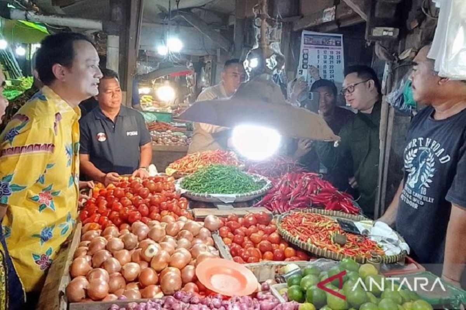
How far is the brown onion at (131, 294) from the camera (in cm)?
219.5
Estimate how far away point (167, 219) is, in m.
3.12
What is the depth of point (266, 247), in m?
2.87
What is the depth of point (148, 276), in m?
2.31
